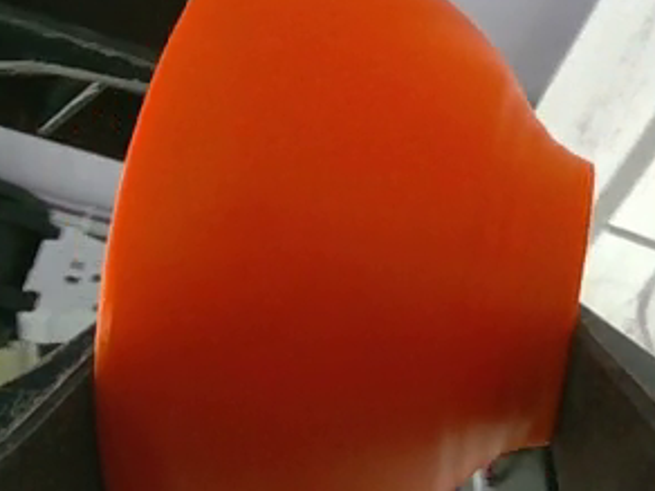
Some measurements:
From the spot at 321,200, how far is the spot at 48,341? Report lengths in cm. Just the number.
46.8
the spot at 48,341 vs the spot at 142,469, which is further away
spot at 48,341
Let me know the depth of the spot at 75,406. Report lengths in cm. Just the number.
10.2
